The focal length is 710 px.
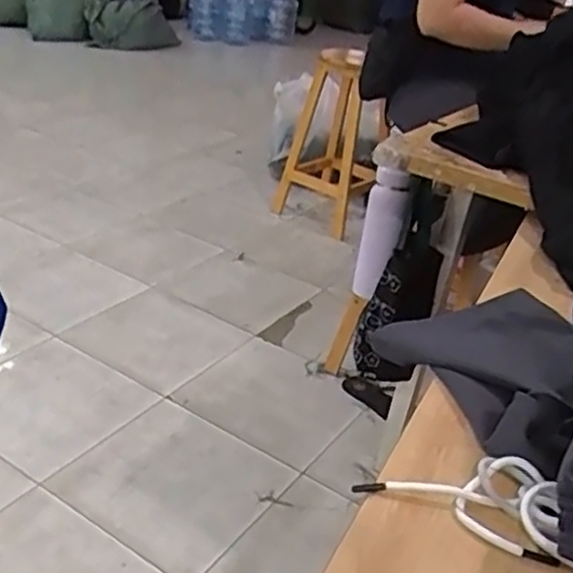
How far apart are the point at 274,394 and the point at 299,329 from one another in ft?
0.941

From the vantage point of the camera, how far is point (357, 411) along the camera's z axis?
1.851 metres

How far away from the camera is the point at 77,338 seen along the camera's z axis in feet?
6.332

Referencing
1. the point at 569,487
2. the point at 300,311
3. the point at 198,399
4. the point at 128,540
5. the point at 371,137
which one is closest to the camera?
the point at 569,487

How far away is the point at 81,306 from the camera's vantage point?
2101 millimetres

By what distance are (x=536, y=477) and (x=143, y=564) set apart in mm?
1009

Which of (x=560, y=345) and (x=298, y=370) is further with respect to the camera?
(x=298, y=370)

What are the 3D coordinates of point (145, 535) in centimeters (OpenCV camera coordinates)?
(-27.8, 49.1, 136.6)

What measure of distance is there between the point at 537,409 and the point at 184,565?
3.175 ft

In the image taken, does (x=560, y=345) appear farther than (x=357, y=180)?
No

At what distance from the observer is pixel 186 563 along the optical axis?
4.327 ft

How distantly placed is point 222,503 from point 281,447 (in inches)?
8.89

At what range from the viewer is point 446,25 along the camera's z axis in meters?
1.472

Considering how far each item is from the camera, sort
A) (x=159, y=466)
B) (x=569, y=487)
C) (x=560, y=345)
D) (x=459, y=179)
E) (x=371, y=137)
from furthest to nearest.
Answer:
(x=371, y=137) → (x=159, y=466) → (x=459, y=179) → (x=560, y=345) → (x=569, y=487)

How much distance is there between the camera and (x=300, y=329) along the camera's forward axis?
2.114 metres

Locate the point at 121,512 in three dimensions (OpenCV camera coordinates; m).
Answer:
(-0.337, 0.462, 1.416)

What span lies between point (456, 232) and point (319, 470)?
0.653 m

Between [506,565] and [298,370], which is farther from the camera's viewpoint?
[298,370]

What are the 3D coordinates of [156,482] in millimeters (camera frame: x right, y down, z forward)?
(-288, 434, 1541)

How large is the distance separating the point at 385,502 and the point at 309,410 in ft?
4.424

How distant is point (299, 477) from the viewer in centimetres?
158.1

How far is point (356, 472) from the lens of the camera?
1.619 metres

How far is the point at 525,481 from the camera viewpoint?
51.4 centimetres
